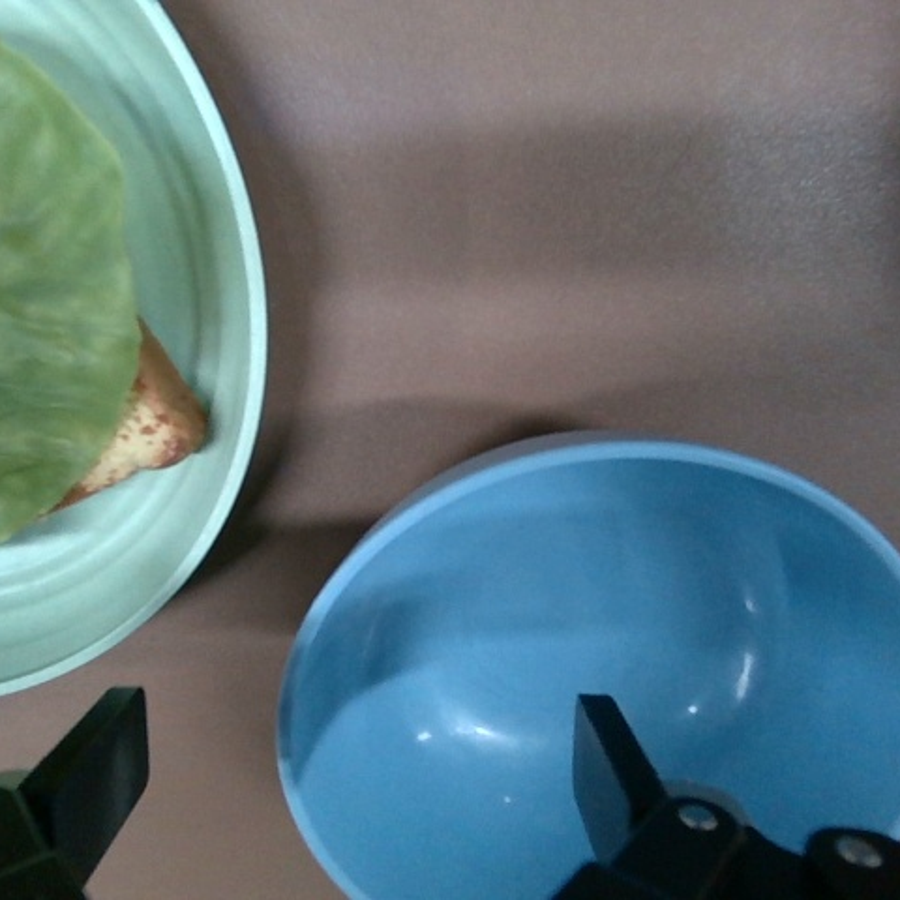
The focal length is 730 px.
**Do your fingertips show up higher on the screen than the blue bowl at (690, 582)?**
No

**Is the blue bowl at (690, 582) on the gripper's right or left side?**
Right

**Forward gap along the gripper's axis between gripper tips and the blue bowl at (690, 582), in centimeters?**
~2.0 cm

